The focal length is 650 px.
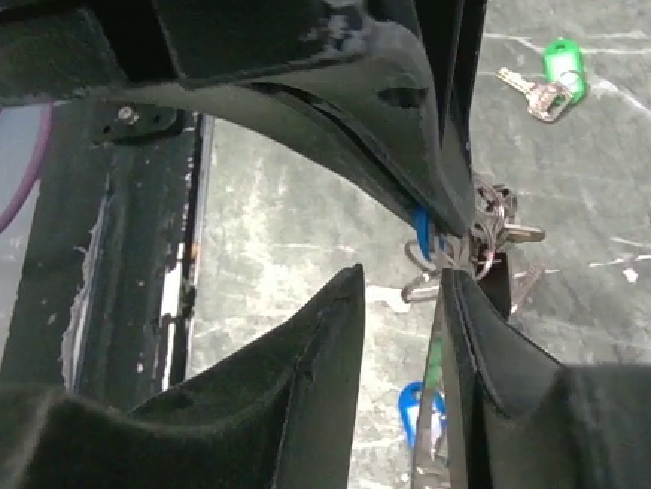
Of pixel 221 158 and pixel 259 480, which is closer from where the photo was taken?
pixel 259 480

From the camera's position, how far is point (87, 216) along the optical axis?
0.466m

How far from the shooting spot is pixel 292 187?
421 millimetres

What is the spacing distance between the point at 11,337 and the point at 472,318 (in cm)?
41.1

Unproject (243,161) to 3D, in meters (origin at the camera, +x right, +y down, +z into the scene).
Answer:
(-0.053, -0.056, 0.444)

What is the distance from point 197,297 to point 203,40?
35.7 cm

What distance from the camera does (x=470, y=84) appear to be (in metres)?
0.155

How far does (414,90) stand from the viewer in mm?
102

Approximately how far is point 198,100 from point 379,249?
28.3 cm

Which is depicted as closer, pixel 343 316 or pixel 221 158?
pixel 343 316

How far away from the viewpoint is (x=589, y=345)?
0.316 meters

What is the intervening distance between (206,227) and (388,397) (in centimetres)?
16.8

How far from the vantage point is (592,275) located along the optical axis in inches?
12.92

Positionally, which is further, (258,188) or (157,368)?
(258,188)

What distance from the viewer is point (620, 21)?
380 millimetres

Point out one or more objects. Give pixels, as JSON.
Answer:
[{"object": "keyring", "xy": [410, 413]}]

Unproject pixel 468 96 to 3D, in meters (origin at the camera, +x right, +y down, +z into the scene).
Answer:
(0.036, -0.037, 0.158)

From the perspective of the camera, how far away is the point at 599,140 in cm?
35.5
